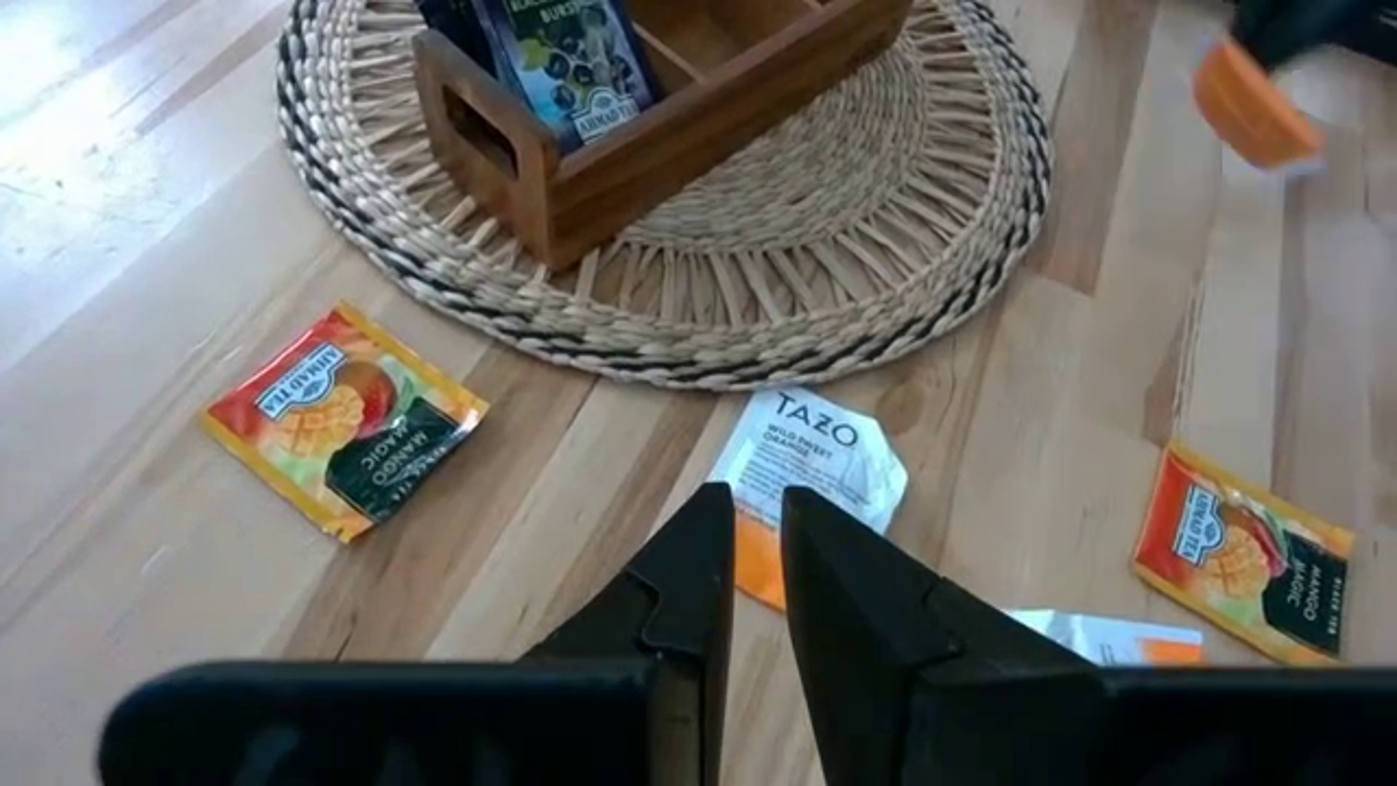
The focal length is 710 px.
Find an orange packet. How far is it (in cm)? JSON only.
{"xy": [1238, 555], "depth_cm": 27.2}
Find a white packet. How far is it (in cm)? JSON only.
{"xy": [802, 444], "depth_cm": 26.9}
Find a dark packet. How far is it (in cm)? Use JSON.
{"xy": [564, 53], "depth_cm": 26.6}
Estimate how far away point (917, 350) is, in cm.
30.0
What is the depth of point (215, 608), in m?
0.22
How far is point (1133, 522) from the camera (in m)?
0.27
